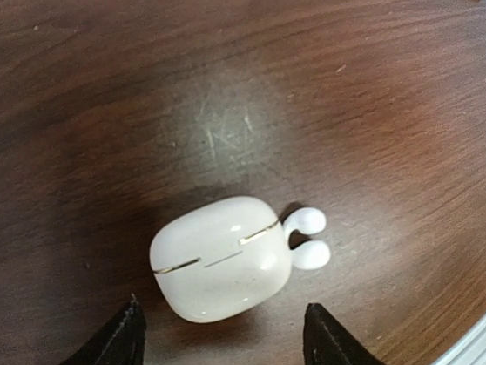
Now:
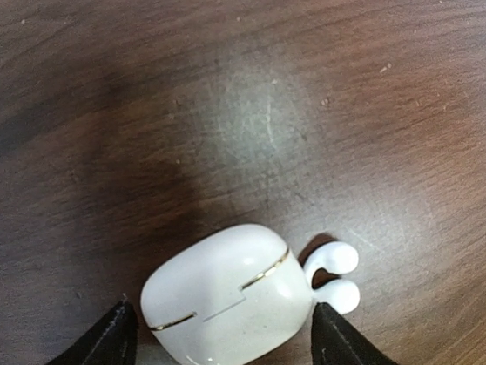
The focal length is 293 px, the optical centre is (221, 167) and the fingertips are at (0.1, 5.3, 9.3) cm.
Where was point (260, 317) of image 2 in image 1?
[252, 270]
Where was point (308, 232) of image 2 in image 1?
[283, 200]
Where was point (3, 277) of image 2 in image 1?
[11, 256]
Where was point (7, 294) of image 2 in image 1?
[16, 272]
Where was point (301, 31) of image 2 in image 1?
[271, 40]
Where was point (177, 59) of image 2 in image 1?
[171, 63]
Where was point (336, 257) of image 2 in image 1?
[307, 220]
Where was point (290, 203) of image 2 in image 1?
[266, 177]
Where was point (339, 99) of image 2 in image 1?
[303, 94]
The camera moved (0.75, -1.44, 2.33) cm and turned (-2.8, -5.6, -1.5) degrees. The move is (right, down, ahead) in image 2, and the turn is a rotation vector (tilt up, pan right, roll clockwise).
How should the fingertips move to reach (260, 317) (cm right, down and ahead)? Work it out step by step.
Match in image 1: (252, 270)
Lens distortion: too large to triangulate
Depth by eye ~ 8.3 cm
Right of the camera ~ 1.2 cm
Down from the camera ~ 4.7 cm
From the fingertips = (right, down, depth) - fingertips = (1.2, 4.7, 8.3) - (0.1, 5.3, 9.3) = (1.1, -0.6, -1.0) cm
Between the fingers? yes
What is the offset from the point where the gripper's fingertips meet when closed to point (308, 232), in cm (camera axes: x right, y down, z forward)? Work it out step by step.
Match in image 1: (283, 200)
Lens distortion: small
Corrected for the turn = (283, 200) rotated by (2.8, 5.6, 1.5) degrees = (313, 188)
Disparity in y = 188 - 232 = -44 px
Pixels from centre = 188 - 167 = 21 px
Depth = (focal length * move down - pixels from centre * move ahead) / disparity = (293 * (-1.44) - 21 * 2.33) / (-44) = (-421.92 - 48.93) / (-44) = -470.85 / (-44) = 10.7 cm
Right of the camera ~ 3.4 cm
Down from the camera ~ 2.5 cm
From the fingertips = (right, down, depth) - fingertips = (3.4, 2.5, 10.7) - (0.1, 5.3, 9.3) = (3.3, -2.8, 1.4) cm
Between the fingers? no
